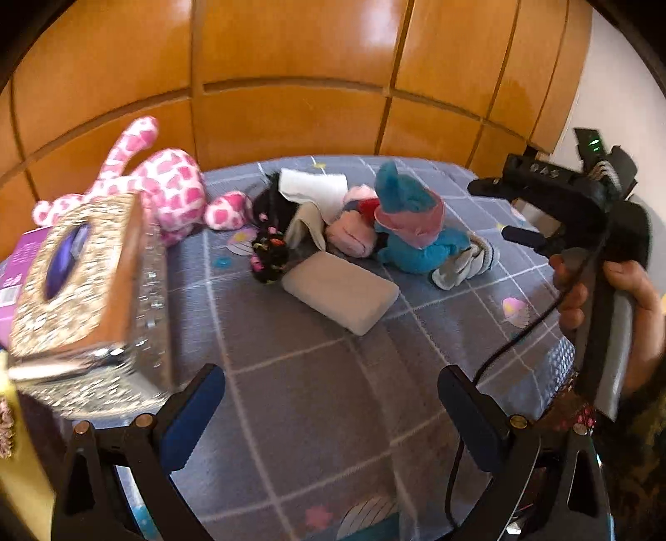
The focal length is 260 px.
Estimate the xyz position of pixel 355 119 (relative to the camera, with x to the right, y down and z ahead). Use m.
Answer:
(0.052, -0.351, 0.443)

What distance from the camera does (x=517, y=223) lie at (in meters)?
0.45

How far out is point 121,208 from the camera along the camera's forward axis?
139 millimetres

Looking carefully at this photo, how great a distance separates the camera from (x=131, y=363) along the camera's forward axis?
96mm

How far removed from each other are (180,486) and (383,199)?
0.28 m

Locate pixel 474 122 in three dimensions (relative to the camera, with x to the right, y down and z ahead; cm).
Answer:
(42.1, -49.0, 54.1)

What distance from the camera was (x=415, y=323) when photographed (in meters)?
0.24

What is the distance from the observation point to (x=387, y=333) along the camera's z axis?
0.23 meters

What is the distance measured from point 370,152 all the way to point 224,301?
0.48 metres

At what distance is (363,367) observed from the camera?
0.672ft

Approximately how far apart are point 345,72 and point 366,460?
566mm

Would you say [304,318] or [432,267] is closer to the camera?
[304,318]

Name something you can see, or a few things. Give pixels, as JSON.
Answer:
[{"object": "glittered tissue box", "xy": [83, 283]}]

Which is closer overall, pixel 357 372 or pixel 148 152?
pixel 357 372

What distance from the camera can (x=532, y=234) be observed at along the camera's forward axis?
0.21 m

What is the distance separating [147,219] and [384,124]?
1.690ft

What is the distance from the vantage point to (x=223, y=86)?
0.962 ft
